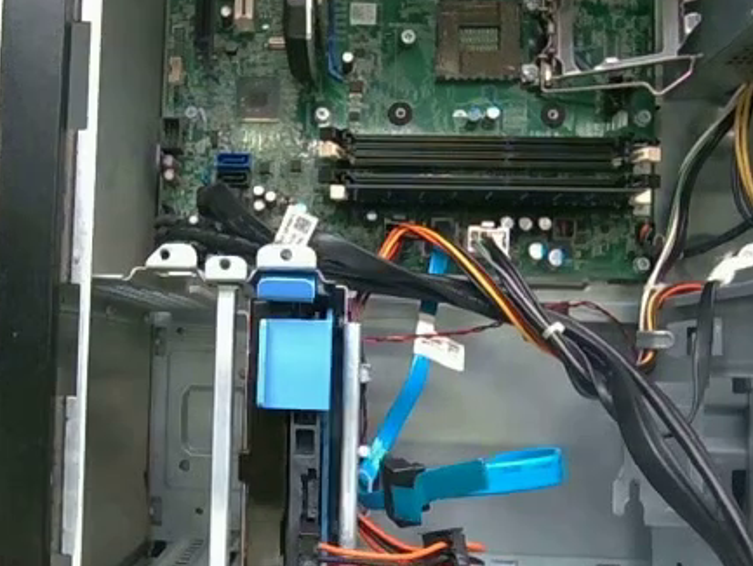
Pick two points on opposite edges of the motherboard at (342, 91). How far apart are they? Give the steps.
True size ≈ 24.1 cm
Endpoints: (165, 88), (652, 97)
Size in the image = √((652 - 165)² + (97 - 88)²) = 487 px
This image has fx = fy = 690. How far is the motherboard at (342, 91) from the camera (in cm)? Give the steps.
Distance from the camera = focal length · true size / size in the image = 690 · 24.1 / 487 = 34.1 cm
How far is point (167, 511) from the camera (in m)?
0.358
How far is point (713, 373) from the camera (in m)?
0.278
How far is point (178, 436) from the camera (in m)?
0.359
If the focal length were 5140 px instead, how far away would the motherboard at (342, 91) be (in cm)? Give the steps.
Distance from the camera = focal length · true size / size in the image = 5140 · 24.1 / 487 = 254.4 cm
